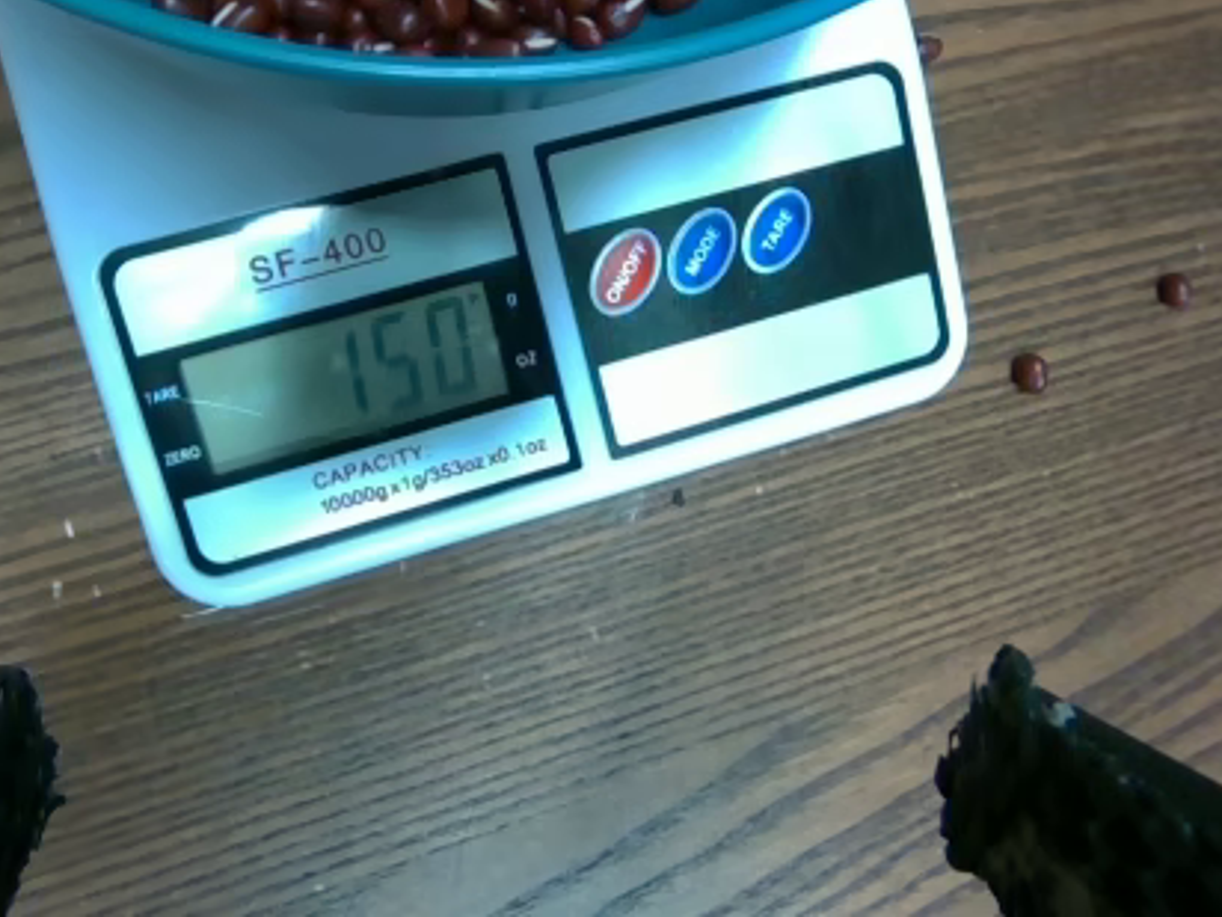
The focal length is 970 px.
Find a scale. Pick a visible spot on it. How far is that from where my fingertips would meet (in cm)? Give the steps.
Where the fingertips would meet: at (514, 726), depth ≈ 9.5 cm
Scale: at (443, 324), depth ≈ 16.3 cm
Forward = object depth - fingertip depth = 16.3 - 9.5 = 6.8 cm
Right of the fingertips ≈ -1.3 cm
Down from the fingertips ≈ -4.4 cm
Total distance = √(forward² + right² + down²) = √(6.8² + (-1.3)² + (-4.4)²) = 8.2 cm
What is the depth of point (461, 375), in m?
0.165
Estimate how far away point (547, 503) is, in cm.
16.9
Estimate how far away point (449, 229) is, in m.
0.162
